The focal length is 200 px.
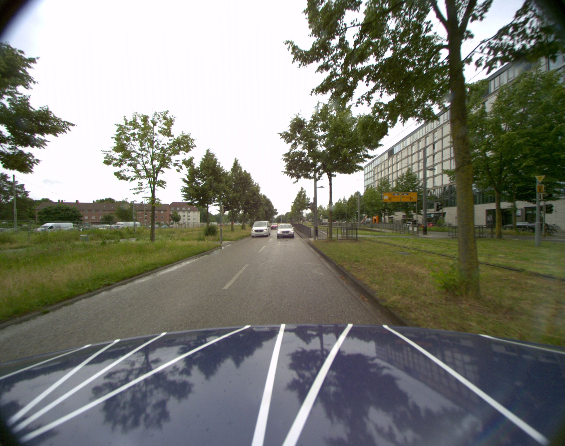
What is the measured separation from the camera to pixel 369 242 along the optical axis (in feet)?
47.5

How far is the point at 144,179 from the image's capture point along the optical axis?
1250cm

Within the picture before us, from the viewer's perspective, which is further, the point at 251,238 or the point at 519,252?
the point at 251,238

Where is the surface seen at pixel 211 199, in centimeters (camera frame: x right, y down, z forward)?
(-852, -308, 2355)

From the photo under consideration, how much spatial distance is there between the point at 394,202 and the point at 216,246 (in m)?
42.0

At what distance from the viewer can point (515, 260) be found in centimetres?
707

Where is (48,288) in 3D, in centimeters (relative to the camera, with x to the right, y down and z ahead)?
(-594, 159, 501)

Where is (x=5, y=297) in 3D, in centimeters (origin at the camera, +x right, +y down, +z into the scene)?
(-596, 155, 426)

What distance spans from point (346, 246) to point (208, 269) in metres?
7.81

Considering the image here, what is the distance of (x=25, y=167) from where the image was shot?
5.77m

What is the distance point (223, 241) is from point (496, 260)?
57.0ft

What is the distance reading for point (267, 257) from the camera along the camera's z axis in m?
9.68

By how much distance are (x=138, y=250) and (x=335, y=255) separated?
10785 mm

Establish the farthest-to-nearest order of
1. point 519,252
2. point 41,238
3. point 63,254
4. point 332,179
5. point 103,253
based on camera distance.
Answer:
1. point 41,238
2. point 332,179
3. point 103,253
4. point 63,254
5. point 519,252

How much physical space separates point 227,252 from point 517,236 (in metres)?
29.9

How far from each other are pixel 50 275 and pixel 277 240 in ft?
46.4

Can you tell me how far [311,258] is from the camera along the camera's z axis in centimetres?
913

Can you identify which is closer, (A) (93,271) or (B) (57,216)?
(A) (93,271)

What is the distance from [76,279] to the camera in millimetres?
5722

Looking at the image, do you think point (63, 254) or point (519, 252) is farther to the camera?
point (63, 254)

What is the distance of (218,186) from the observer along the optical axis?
21586 millimetres

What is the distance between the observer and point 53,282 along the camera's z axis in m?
5.02

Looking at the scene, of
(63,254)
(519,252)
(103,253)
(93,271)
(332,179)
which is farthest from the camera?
(332,179)
